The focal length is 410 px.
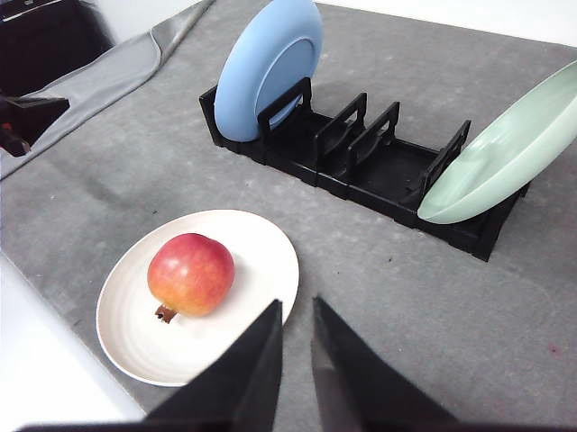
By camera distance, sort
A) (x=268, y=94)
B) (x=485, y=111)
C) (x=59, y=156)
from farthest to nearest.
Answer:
1. (x=59, y=156)
2. (x=485, y=111)
3. (x=268, y=94)

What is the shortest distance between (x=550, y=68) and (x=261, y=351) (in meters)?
0.71

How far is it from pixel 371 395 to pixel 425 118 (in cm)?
56.6

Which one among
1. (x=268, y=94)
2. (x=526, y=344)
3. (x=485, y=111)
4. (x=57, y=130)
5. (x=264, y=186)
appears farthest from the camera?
(x=57, y=130)

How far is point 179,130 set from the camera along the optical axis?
25.32 inches

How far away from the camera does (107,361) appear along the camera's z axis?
390mm

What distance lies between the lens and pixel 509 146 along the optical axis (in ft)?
1.41

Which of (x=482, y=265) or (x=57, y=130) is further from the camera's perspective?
(x=57, y=130)

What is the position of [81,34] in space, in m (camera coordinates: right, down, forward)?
(-0.809, -0.681, 1.543)

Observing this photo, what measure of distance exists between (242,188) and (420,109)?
288mm

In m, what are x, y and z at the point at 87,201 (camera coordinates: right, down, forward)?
(-0.284, -0.019, 0.556)

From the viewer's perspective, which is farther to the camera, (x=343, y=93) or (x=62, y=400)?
(x=343, y=93)

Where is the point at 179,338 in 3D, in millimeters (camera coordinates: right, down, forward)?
(-112, 119, 393)

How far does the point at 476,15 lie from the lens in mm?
731

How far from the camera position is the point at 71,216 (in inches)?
21.16

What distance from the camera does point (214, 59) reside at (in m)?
0.79

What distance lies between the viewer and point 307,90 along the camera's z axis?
56.8 cm

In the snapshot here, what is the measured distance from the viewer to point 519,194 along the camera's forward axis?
1.486 ft

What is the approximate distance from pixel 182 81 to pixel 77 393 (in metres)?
0.56

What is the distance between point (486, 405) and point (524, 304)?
0.10 meters

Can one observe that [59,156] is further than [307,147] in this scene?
Yes

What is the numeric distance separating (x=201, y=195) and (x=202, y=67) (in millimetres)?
356

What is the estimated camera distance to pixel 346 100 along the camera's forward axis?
64.2 cm
